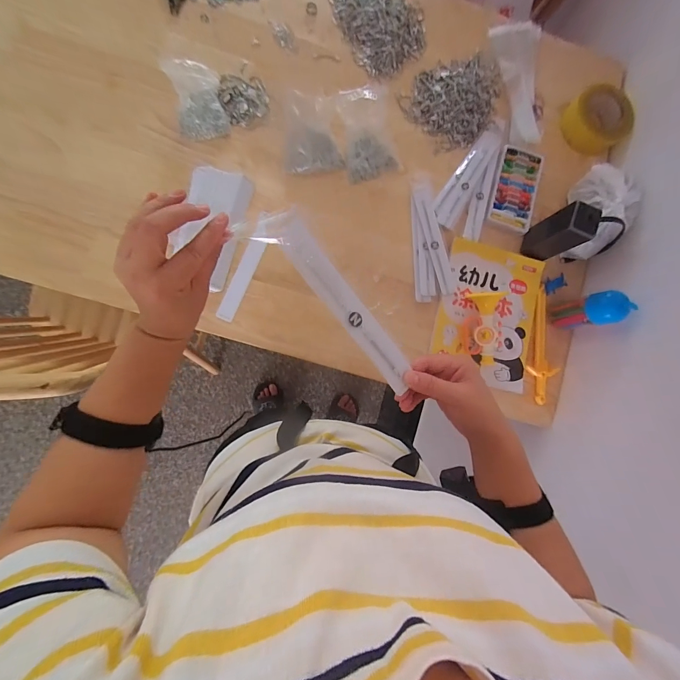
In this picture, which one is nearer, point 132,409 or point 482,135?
point 132,409

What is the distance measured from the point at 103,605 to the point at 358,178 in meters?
0.651

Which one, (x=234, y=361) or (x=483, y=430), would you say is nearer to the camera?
(x=483, y=430)

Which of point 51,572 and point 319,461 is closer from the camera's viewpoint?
point 51,572

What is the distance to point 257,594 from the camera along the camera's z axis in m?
0.185

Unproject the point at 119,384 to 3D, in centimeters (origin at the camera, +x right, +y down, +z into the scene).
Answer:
(-19.8, 4.0, 30.5)

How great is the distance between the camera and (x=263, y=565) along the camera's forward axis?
199 mm

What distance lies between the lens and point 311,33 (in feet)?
2.142

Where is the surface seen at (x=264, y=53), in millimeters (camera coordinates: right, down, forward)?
(-141, -533, 635)

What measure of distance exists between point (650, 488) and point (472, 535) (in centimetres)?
40.5

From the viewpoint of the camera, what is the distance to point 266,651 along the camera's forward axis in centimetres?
16.0

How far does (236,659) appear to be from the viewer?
157 mm

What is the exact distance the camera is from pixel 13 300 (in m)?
1.172

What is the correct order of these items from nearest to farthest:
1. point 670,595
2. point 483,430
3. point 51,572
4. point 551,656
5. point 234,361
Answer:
1. point 551,656
2. point 51,572
3. point 483,430
4. point 670,595
5. point 234,361

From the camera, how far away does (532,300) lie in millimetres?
641

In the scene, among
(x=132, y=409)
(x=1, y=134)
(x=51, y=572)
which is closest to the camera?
(x=51, y=572)

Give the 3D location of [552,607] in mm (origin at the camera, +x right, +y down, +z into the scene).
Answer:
(128, 162, 206)

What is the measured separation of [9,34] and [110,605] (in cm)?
88.0

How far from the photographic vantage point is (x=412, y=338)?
0.635 meters

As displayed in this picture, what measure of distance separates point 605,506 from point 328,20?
95.8cm

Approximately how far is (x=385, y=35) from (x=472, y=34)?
17.6 cm

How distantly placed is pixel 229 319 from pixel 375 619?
497 mm

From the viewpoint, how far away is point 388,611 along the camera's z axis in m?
0.193
